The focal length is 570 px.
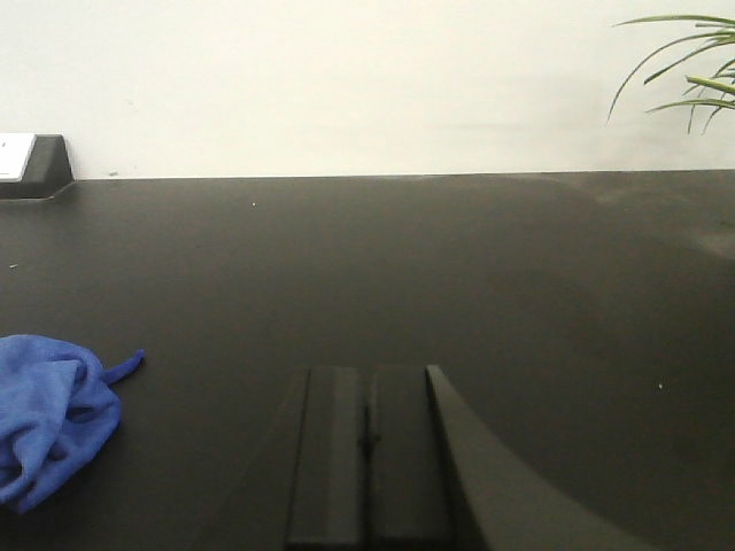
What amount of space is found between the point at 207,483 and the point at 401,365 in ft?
0.539

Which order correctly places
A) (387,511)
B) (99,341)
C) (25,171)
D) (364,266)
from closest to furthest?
1. (387,511)
2. (99,341)
3. (364,266)
4. (25,171)

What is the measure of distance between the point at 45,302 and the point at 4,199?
0.341 metres

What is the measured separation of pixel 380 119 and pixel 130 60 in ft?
1.188

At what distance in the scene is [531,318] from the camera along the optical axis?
496 millimetres

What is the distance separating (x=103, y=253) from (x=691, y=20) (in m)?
0.820

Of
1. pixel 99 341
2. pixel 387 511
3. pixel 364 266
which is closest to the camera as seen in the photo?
pixel 387 511

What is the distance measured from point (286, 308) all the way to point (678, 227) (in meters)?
0.483

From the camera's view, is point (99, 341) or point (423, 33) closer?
point (99, 341)

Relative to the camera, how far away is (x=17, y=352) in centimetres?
36.9

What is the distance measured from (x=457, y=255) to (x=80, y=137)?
1.931ft

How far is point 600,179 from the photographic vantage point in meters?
0.864

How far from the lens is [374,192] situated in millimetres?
816

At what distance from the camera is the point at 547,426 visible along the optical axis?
37.3 cm

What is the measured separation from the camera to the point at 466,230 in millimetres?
682

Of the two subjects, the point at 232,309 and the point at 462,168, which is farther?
the point at 462,168

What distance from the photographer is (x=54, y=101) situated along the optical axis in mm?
813

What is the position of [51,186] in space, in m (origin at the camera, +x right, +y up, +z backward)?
(-0.439, 0.096, -0.793)

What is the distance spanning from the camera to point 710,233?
0.674 metres

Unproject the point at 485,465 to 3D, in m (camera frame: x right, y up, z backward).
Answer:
(0.017, -0.030, -0.081)

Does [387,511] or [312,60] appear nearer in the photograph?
[387,511]

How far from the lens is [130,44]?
2.585 feet

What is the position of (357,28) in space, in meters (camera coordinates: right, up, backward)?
(-0.015, 0.321, -0.802)
